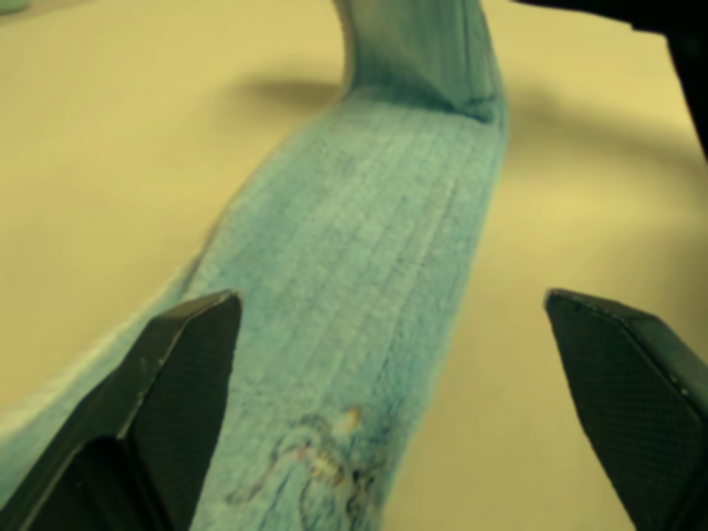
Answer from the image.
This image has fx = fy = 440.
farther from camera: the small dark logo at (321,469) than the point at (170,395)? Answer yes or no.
yes

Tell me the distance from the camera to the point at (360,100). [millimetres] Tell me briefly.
284 mm.

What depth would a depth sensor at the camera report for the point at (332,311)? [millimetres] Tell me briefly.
About 164 mm from the camera.

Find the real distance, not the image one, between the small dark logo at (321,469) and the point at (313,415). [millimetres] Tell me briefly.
16 mm

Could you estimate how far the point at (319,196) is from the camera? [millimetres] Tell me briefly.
213 mm, roughly.

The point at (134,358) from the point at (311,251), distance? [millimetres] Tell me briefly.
Around 123 mm.

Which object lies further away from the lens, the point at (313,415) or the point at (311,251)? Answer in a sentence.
The more distant is the point at (311,251).

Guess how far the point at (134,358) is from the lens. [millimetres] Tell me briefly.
65 mm.

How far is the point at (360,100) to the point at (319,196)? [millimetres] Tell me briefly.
Straight line: 105 mm.

